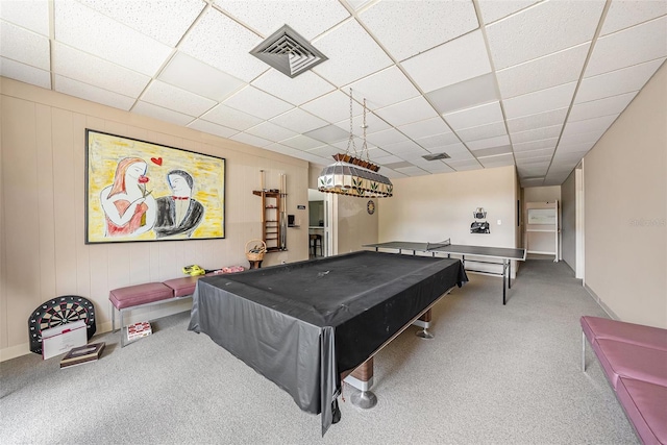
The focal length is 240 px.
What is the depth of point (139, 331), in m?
2.881
